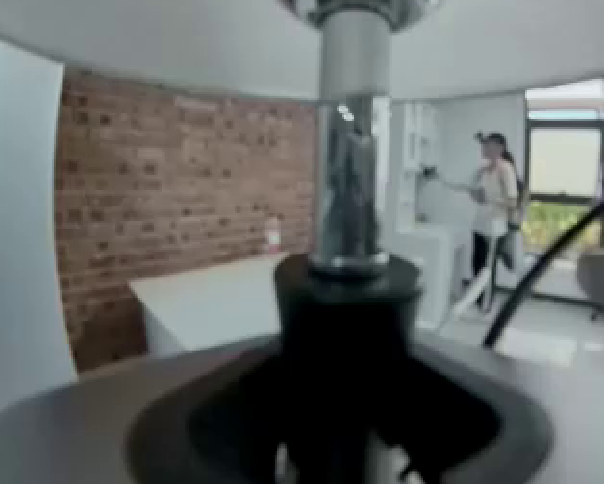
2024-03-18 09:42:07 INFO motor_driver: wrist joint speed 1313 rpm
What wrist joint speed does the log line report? The log line reports a wrist joint speed of 1313 rpm.
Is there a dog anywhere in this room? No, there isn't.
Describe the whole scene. A shiny metal post set in a black collar stands close to the camera, partly blocking the view of a bright room. Behind it are a reddish-brown brick wall and a white counter. On the right, a person in a light top and dark trousers stands near white shelving and a window with greenery outside.
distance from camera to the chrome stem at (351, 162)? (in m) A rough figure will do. 0.07 m.
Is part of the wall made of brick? Yes, a stretch of the wall is brick.
